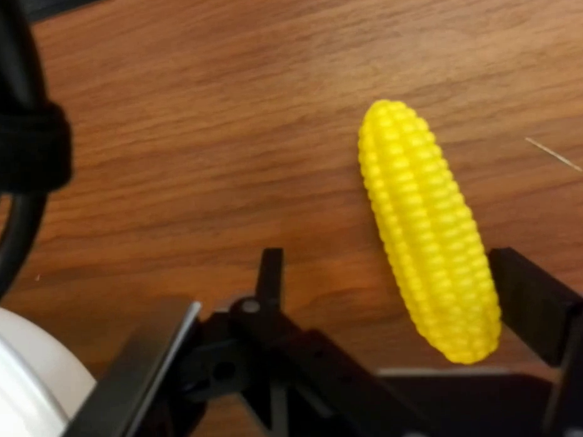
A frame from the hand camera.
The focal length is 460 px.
range offset the spot at (503, 274) behind the spot at (100, 397): 2.5 inches.
est. distance the spot at (389, 224) to the spot at (503, 274): 1.6 inches.
dist the spot at (120, 120) to the spot at (228, 19): 2.4 inches.
line length the spot at (100, 397) to the spot at (411, 359): 4.6 inches.
depth reading for the spot at (411, 359): 6.7 inches.
the spot at (120, 120) camera range: 7.5 inches.
the spot at (228, 19) camera depth: 7.0 inches.
the spot at (389, 224) distance from viewpoint: 6.1 inches.
